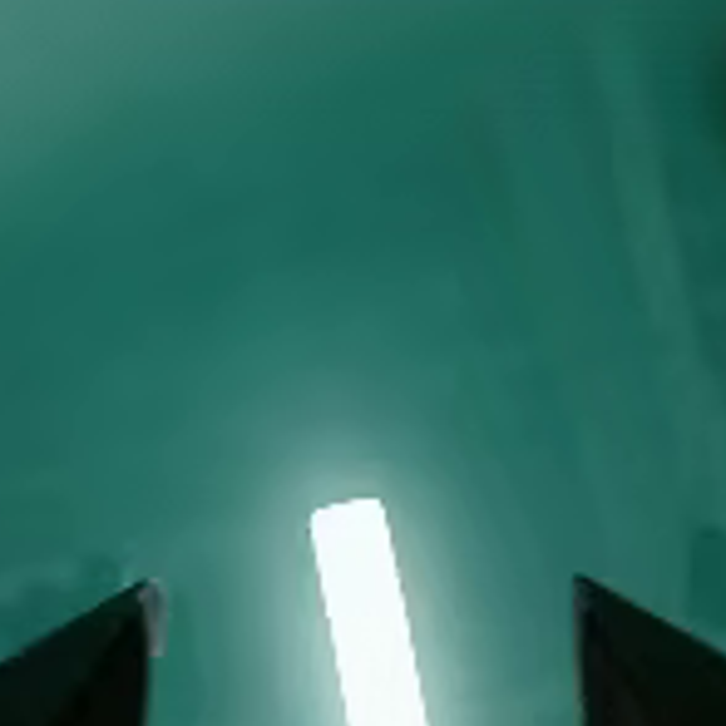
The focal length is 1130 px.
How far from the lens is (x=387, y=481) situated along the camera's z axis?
460 millimetres

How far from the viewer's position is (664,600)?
0.420m

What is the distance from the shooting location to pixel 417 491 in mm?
456

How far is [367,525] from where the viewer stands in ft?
1.512

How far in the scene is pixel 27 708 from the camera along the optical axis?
0.120 m

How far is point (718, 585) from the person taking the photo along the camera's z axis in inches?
16.33

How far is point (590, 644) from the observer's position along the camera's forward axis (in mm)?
152

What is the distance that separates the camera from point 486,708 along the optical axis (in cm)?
43.8
